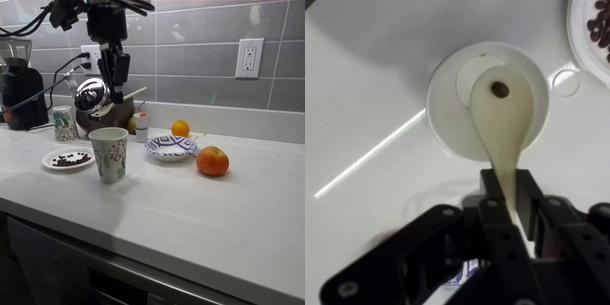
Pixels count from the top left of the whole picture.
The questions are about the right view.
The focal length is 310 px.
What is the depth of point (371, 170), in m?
0.38
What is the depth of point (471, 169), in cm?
36.6
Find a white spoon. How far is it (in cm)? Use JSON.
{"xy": [502, 112], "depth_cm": 17.1}
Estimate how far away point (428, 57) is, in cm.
32.1
